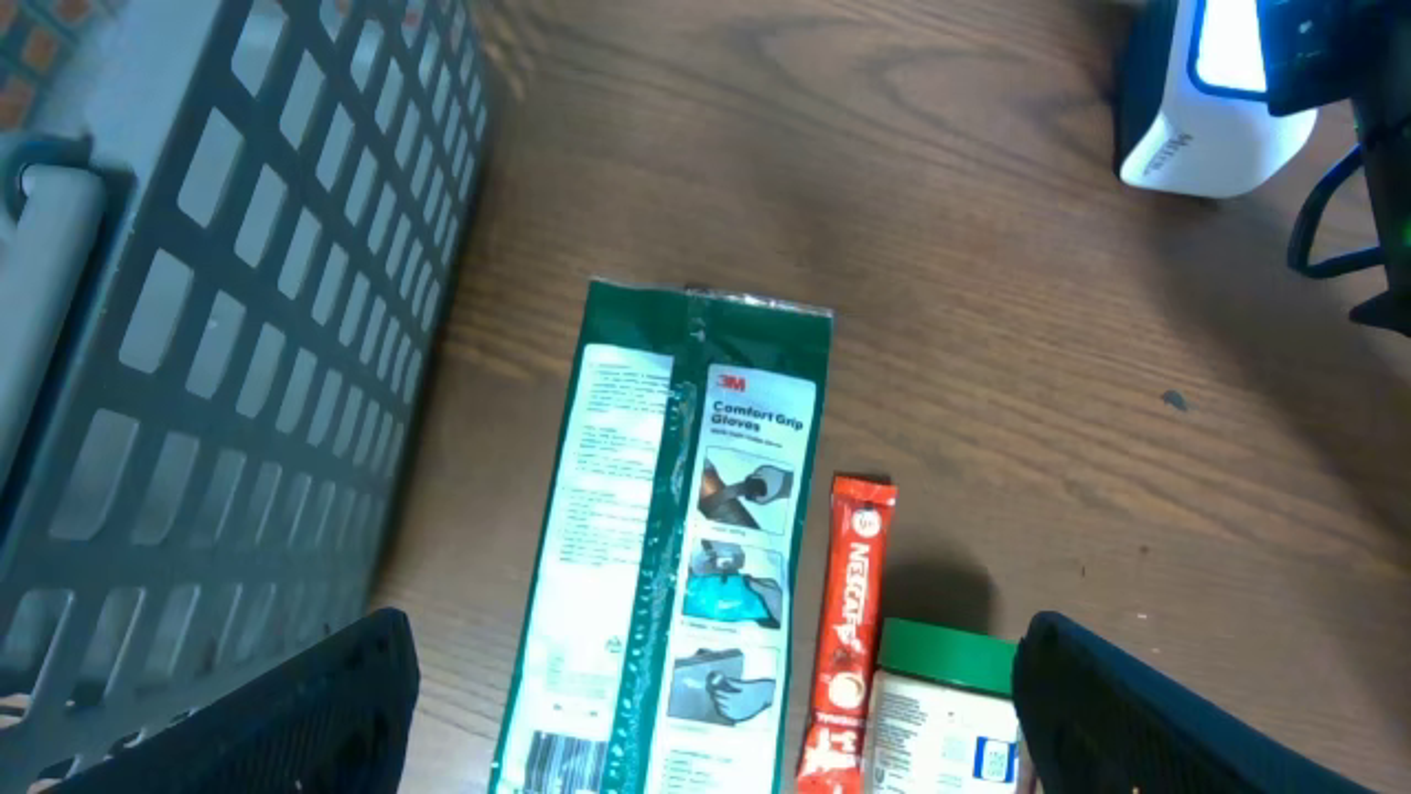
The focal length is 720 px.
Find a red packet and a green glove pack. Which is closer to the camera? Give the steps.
Red packet: pixel (865, 499), depth ≈ 37.9 cm
Green glove pack: pixel (649, 687), depth ≈ 34.3 cm
Depths: 34.3 < 37.9
Closer: green glove pack
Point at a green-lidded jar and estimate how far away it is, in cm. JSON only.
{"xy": [942, 720], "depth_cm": 30.1}
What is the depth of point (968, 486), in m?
0.393
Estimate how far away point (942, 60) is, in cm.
46.5
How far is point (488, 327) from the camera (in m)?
0.400
